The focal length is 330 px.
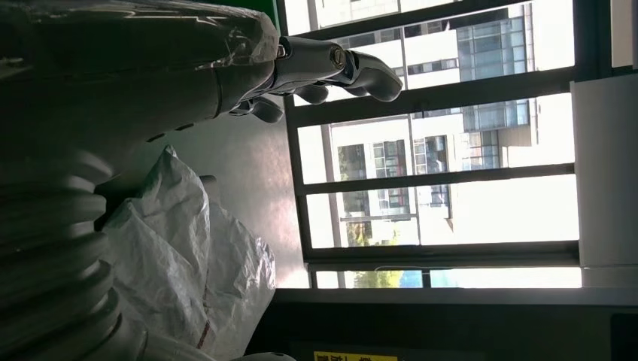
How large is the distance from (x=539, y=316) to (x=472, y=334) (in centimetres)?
5.4

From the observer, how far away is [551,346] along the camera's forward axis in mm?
259

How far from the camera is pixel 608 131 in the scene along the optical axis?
1.74 m

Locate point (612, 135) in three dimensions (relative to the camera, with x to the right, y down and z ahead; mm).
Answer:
(1587, -251, 1738)

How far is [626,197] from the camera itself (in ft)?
5.69

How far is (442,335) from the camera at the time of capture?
28.3cm

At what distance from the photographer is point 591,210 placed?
179.2 cm

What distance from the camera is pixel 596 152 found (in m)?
1.76

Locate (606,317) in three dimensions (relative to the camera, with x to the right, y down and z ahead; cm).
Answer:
(22.0, 10.4, 24.6)

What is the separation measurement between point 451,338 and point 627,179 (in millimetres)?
2119

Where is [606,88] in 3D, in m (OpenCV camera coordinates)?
(1.559, -0.509, 1.743)

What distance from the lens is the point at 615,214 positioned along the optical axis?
1.76 m

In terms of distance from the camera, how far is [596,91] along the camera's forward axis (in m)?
1.76

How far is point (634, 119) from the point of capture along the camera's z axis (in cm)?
170.5

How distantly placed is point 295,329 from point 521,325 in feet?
0.66
